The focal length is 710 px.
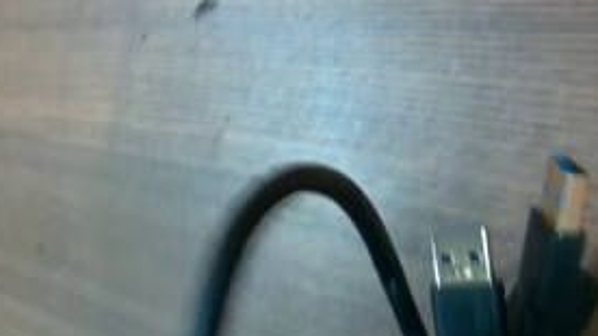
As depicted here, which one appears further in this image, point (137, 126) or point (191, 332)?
point (137, 126)

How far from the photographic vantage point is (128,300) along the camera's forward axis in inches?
10.97

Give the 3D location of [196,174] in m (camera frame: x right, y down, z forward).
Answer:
(-0.040, 0.003, 0.268)

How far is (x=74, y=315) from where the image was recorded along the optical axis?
11.66 inches

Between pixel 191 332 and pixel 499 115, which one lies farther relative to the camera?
pixel 191 332

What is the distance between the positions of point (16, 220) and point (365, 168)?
0.193 m

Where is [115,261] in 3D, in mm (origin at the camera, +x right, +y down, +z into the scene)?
(-77, 39, 287)

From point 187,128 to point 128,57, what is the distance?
0.051 metres

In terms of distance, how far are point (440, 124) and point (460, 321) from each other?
0.252 feet

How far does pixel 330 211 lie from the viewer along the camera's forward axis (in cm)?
23.2

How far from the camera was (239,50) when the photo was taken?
0.265 metres

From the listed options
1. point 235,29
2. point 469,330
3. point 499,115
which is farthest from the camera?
point 235,29

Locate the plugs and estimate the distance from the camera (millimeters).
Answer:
(469, 295), 152 millimeters

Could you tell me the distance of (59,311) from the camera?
0.993ft

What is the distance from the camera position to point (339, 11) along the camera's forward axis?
9.55 inches

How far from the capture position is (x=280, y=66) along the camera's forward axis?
25.3 centimetres

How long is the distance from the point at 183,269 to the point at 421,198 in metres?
0.099

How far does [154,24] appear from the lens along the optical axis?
0.965ft
